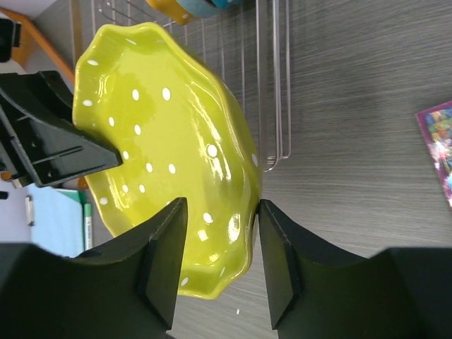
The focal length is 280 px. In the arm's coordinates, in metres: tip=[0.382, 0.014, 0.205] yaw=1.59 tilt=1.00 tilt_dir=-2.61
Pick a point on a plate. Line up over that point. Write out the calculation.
Plate: pixel (146, 98)
Where the gripper would land: (240, 198)
Gap right in the picture ≈ -0.077 m
Gap up in the picture ≈ 0.065 m
Picture right, in the arm's axes = (cos(yaw), sin(yaw)) = (cos(1.59), sin(1.59)) = (-0.019, 1.000)
Picture up, in the arm's axes = (-sin(yaw), cos(yaw)) = (-1.000, -0.019)
Move = gap right × picture right + gap up × picture up = -0.077 × (-0.019, 1.000) + 0.065 × (-1.000, -0.019) = (-0.064, -0.078) m
New position = tip + move = (0.382, 0.014) + (-0.064, -0.078) = (0.318, -0.064) m
Length of the move = √((-0.064)² + (-0.078)²) = 0.101 m
Lined up before moving (within 0.02 m)? 0.101 ≥ 0.02, so no
